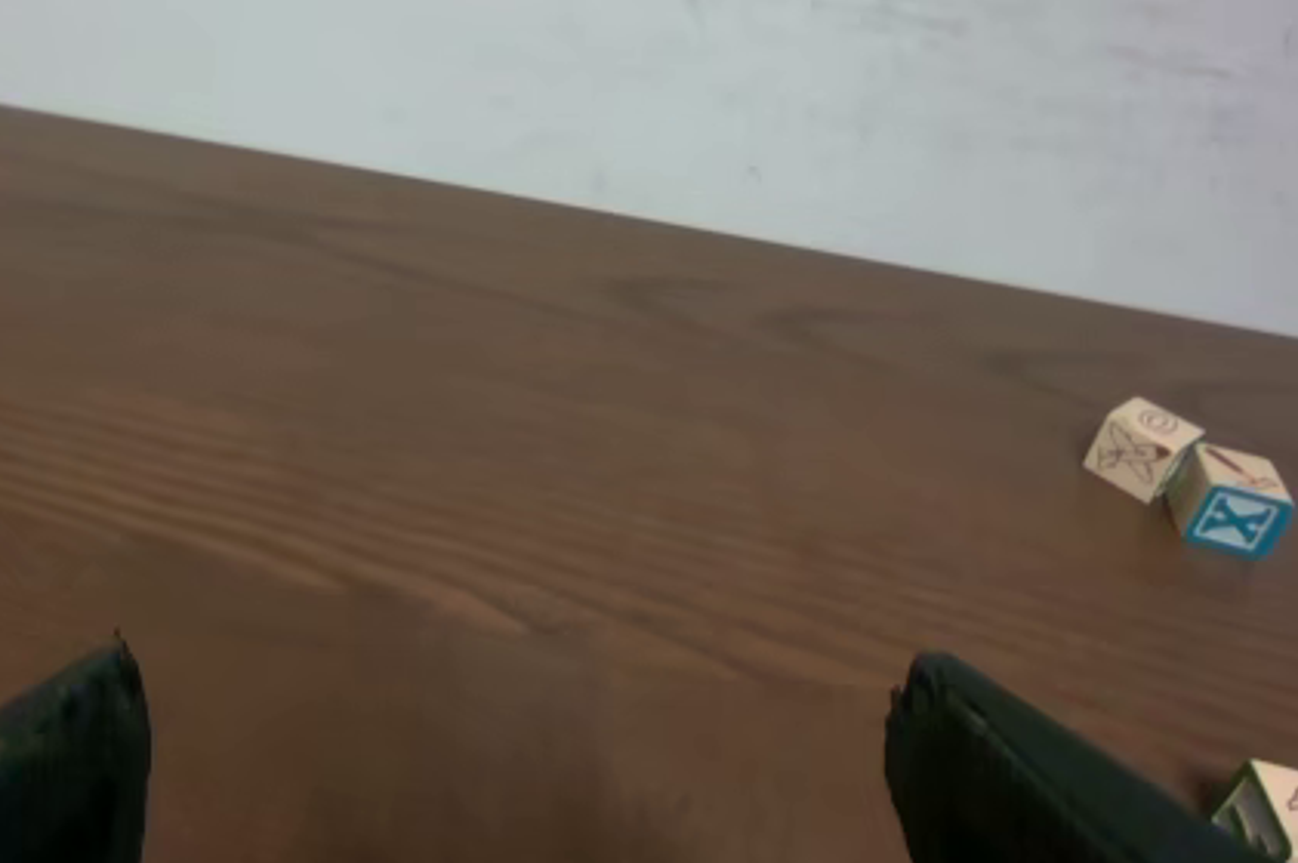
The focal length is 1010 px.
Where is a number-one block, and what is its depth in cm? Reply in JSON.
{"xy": [1231, 500], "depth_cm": 38.9}
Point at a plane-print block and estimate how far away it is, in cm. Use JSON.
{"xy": [1142, 442], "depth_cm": 41.5}
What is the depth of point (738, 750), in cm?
29.5
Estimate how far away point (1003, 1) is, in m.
0.518
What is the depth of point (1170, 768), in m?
0.305
